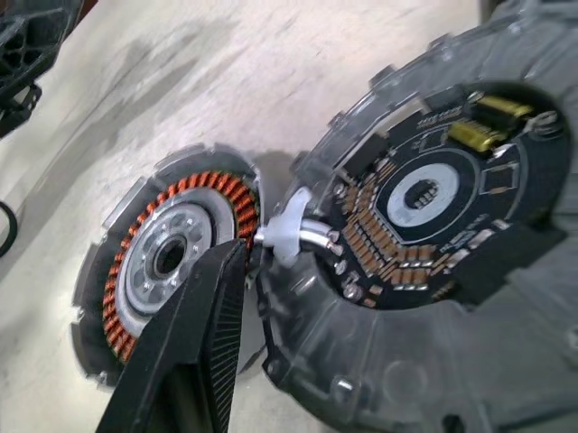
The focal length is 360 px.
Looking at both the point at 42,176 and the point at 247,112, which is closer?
the point at 247,112

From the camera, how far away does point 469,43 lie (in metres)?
0.099

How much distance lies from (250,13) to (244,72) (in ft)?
0.217

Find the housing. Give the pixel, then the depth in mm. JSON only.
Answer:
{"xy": [172, 262], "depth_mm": 143}

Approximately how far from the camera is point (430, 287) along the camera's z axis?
8.5 centimetres

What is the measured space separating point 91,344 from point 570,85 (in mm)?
178

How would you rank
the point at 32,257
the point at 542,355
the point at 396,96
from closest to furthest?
the point at 542,355
the point at 396,96
the point at 32,257

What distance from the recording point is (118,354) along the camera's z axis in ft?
0.439

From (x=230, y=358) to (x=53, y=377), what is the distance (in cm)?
17.2

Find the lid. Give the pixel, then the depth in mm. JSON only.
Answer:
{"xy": [424, 198], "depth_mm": 99}

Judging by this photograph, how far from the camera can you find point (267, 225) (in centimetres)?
11.5

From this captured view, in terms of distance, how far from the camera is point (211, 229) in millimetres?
132

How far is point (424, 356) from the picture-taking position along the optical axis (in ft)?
0.235

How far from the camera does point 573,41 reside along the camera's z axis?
74 millimetres

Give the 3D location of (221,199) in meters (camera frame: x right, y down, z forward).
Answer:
(-0.024, -0.007, 0.136)

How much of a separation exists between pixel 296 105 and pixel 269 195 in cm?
7.5

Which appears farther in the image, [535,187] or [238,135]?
[238,135]

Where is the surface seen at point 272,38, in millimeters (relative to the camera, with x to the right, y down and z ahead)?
(-8, -113, 223)

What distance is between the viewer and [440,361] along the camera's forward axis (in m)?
0.070
